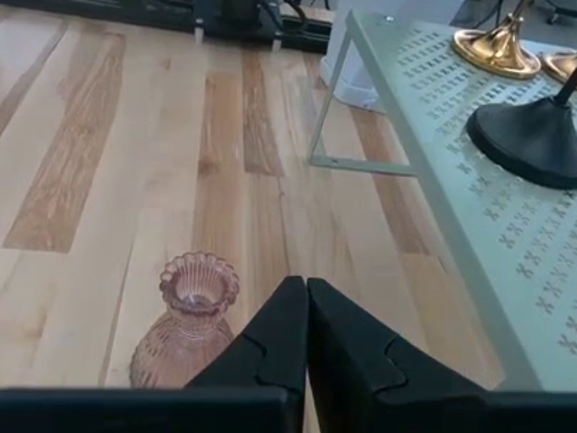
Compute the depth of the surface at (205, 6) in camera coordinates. 63.0 cm
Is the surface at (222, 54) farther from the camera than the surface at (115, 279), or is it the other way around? the surface at (222, 54)
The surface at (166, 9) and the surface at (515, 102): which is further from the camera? the surface at (166, 9)
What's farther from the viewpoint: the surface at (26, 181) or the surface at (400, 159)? the surface at (400, 159)
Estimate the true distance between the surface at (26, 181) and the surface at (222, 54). 32.3 cm
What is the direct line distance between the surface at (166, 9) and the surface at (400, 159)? 37.0 cm
